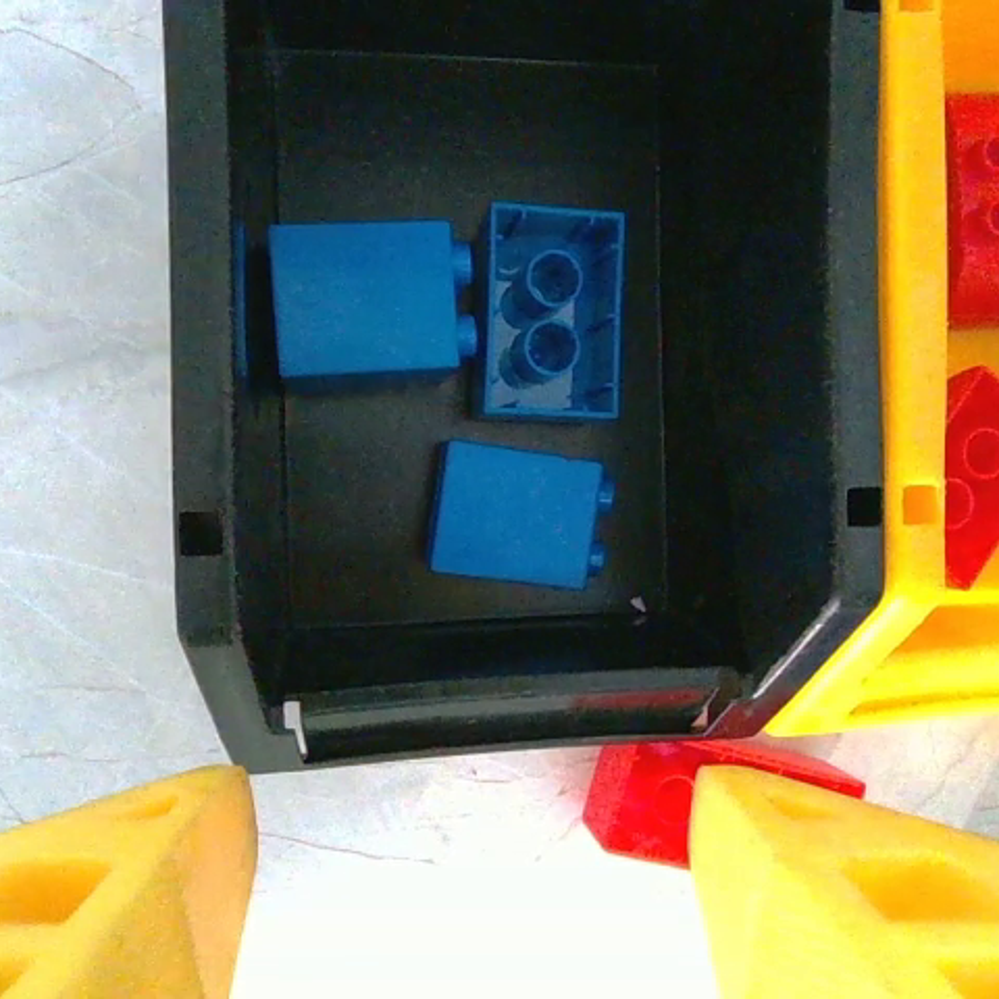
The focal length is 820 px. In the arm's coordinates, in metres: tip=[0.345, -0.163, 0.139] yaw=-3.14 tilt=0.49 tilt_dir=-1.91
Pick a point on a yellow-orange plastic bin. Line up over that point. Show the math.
Yellow-orange plastic bin: at (912, 250)
Going straight down, the gripper lands at: (405, 676)
Offset right in the image ~ 0.085 m
Offset up in the image ~ 0.079 m
Image right, in the arm's axes = (cos(yaw), sin(yaw)) = (cos(-3.14), sin(-3.14)) = (-1.000, -0.002)
Image up, in the arm's axes = (-sin(yaw), cos(yaw)) = (0.002, -1.000)
Move = offset right * image right + offset up * image up = 0.085 * (-1.000, -0.002) + 0.079 * (0.002, -1.000) = (-0.085, -0.079) m
Target = tip + move = (0.345, -0.163) + (-0.085, -0.079) = (0.260, -0.242) m
Distance to move = sqrt((-0.085)**2 + (-0.079)**2) = 0.116 m
Lined up before the move (within 0.02 m)? 0.116 >= 0.02, so no
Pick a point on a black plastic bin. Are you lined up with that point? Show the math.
Black plastic bin: at (209, 417)
Going straight down, the gripper lands at: (405, 676)
Offset right in the image ~ -0.034 m
Offset up in the image ~ 0.049 m
Image right, in the arm's axes = (cos(yaw), sin(yaw)) = (cos(-3.14), sin(-3.14)) = (-1.000, -0.002)
Image up, in the arm's axes = (-sin(yaw), cos(yaw)) = (0.002, -1.000)
Move = offset right * image right + offset up * image up = -0.034 * (-1.000, -0.002) + 0.049 * (0.002, -1.000) = (0.034, -0.049) m
Target = tip + move = (0.345, -0.163) + (0.034, -0.049) = (0.379, -0.212) m
Distance to move = sqrt(0.034**2 + (-0.049)**2) = 0.060 m
Lined up (within 0.02 m)? 0.060 >= 0.02, so no
